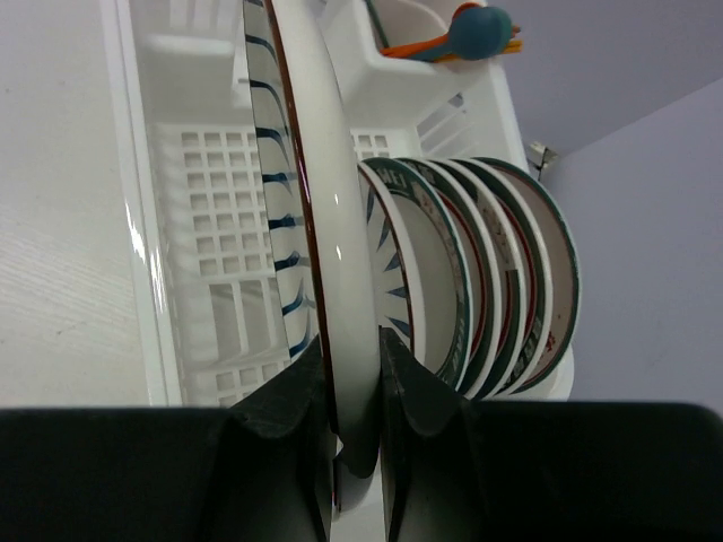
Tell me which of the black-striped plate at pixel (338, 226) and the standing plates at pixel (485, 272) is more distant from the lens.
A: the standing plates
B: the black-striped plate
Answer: A
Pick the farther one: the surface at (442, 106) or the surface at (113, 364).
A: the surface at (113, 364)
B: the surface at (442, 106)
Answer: B
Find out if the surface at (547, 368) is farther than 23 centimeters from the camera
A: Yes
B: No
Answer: A
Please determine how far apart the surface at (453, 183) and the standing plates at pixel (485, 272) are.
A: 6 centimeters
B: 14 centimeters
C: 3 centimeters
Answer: A
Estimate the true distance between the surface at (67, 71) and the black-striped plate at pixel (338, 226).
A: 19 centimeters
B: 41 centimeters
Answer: B
